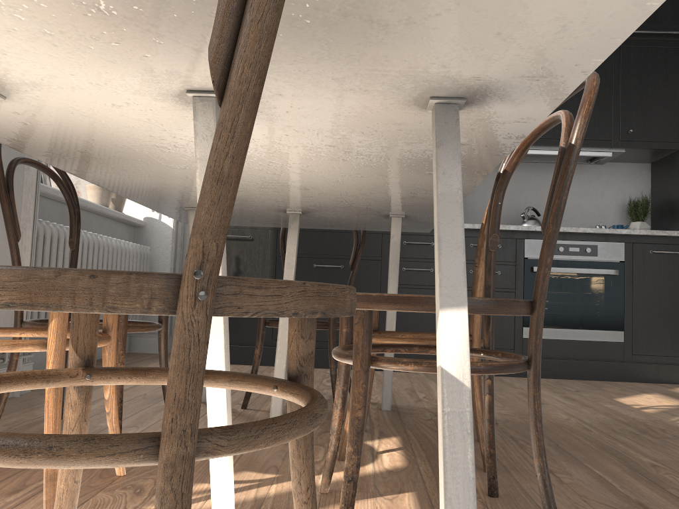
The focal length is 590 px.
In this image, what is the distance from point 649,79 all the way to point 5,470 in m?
4.23

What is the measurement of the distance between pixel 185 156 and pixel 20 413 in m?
1.27

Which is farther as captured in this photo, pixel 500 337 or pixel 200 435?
pixel 500 337

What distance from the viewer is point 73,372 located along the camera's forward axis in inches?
28.0

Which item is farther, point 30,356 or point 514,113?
point 30,356

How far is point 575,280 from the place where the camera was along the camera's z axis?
3.70 meters

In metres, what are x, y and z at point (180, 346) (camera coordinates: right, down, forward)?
(-0.10, 0.06, 0.39)

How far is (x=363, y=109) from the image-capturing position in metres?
0.97

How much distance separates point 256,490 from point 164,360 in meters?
0.72

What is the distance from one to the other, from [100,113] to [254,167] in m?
0.44

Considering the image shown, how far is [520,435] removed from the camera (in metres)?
2.00

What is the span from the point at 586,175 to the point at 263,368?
2.73 meters

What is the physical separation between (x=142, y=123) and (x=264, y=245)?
269 centimetres

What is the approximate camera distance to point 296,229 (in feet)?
6.93

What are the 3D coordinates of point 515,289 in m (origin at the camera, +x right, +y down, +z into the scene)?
(1.11, 0.19, 3.71)

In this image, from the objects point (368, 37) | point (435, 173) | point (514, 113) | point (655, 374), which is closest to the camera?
point (368, 37)

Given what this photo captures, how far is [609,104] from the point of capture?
3.97 m

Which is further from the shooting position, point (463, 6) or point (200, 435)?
point (463, 6)

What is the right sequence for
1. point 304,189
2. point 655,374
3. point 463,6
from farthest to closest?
point 655,374, point 304,189, point 463,6

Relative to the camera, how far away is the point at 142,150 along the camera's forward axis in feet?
4.29

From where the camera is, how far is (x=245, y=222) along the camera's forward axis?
250 centimetres

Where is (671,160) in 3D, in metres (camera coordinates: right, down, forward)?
(2.28, -0.68, 4.04)

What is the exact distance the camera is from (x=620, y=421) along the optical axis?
233 centimetres
